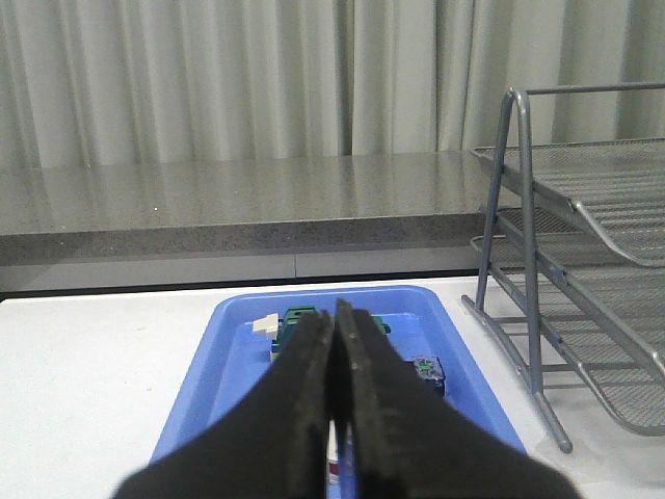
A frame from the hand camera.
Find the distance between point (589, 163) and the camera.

63.5 cm.

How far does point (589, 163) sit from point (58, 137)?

117.8 cm.

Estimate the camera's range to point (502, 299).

64.2 cm.

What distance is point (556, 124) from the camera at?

129.5 cm.

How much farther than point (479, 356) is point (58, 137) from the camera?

72.3 cm.

